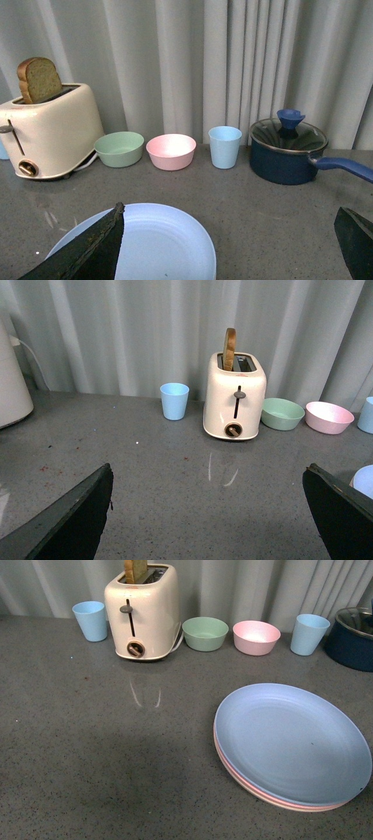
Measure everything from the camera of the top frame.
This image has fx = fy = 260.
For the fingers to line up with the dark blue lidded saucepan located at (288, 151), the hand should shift 151mm to the right.
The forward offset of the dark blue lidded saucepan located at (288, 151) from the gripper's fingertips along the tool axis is 359mm.
